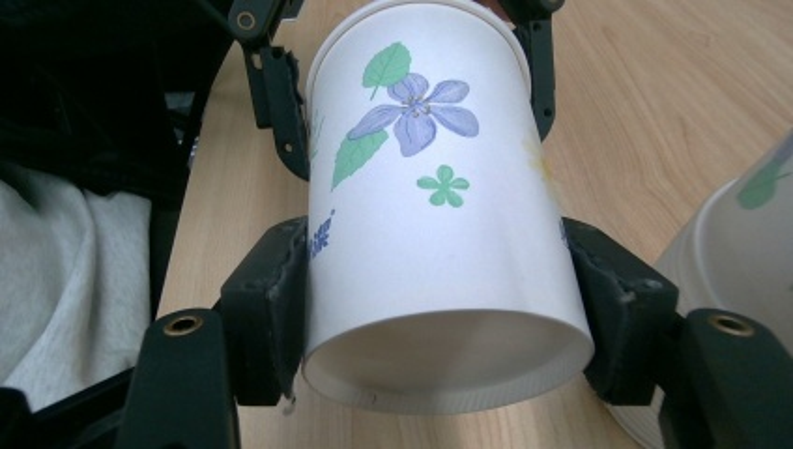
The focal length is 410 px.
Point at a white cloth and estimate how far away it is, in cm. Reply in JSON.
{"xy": [73, 231], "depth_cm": 29.2}
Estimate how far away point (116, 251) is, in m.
0.28
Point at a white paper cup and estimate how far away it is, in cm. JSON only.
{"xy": [449, 332], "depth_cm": 7.0}
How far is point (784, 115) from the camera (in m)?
0.26
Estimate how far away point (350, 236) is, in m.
0.08
